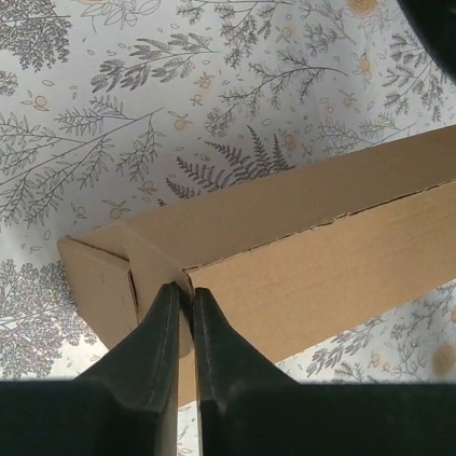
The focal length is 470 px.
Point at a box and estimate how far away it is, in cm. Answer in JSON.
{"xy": [320, 243], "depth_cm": 20.5}
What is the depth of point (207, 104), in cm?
38.4
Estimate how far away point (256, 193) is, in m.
0.191
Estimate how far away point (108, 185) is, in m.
0.355
